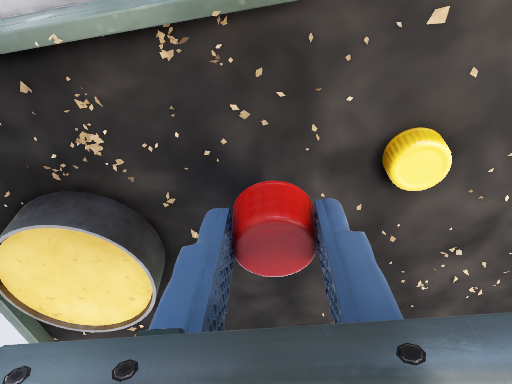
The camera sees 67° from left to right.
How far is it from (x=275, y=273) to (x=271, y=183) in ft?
0.120

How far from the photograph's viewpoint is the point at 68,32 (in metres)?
0.156

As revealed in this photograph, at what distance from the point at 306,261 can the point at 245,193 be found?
0.036 meters

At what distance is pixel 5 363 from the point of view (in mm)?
75

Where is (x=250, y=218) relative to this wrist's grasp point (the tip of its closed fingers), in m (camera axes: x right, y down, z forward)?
(-0.010, -0.004, -0.022)

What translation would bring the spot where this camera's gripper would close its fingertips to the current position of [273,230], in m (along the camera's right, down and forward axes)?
(-0.001, 0.001, -0.021)

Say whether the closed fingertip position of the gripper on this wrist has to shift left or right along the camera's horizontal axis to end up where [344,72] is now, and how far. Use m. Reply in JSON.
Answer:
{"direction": "right", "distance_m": 0.033}

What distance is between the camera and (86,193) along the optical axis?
0.217 meters

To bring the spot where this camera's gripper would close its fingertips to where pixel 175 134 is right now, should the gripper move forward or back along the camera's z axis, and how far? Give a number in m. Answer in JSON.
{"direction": "forward", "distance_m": 0.031}

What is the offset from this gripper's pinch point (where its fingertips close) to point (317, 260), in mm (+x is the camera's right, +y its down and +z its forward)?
(33, 31, 87)

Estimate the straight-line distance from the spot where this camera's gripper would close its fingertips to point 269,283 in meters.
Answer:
0.113

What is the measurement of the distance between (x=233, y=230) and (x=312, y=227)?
3.0 centimetres

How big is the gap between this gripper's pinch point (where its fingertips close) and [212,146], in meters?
0.060

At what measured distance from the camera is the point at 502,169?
0.207 meters

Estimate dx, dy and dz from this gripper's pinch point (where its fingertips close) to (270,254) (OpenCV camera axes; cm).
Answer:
(-0.2, 1.1, -1.4)

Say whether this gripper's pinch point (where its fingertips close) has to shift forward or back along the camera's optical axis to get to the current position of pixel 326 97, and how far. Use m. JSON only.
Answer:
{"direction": "forward", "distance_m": 0.020}

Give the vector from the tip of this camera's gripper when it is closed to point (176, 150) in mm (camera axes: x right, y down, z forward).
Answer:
(-49, -35, 38)

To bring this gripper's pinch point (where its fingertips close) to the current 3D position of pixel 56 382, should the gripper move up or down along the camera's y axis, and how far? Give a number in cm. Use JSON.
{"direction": "down", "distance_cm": 2.0}

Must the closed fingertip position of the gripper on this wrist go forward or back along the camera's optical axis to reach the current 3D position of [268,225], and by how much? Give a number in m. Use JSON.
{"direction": "back", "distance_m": 0.023}

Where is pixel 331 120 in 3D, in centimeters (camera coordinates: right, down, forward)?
(3.7, -3.5, 19.0)
